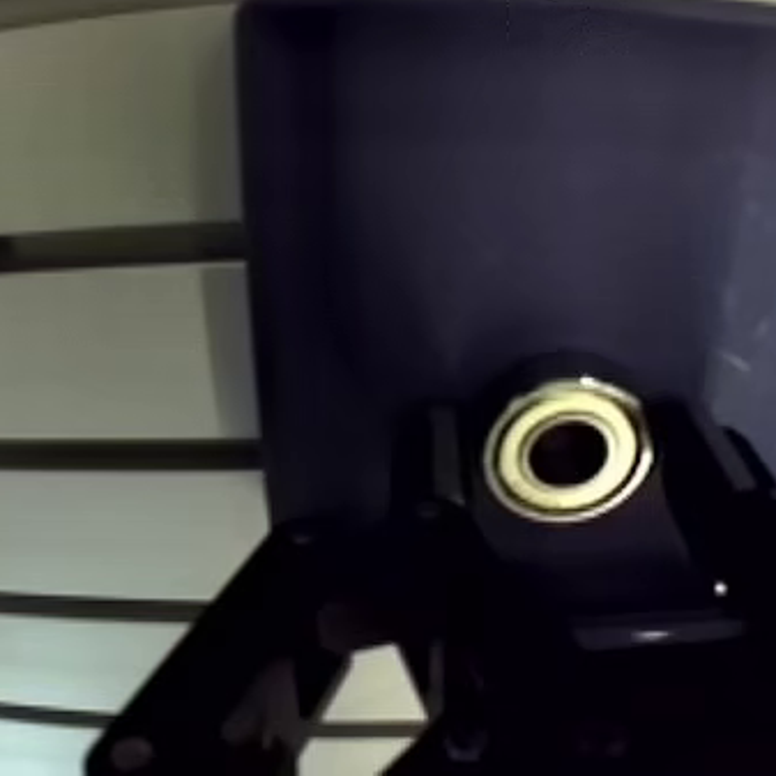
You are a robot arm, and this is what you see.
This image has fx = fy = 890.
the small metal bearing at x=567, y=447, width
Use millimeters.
34 millimeters
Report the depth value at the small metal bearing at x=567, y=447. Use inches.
7.0 inches
